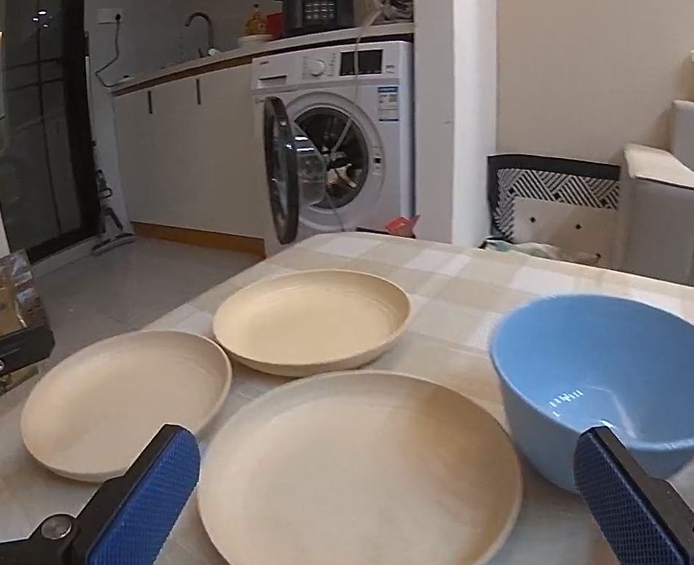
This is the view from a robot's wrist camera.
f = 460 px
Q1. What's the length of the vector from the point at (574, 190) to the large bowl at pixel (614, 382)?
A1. ~1539 mm

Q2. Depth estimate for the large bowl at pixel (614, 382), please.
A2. ~295 mm

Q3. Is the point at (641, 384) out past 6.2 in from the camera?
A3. yes

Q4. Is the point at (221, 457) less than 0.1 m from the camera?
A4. no

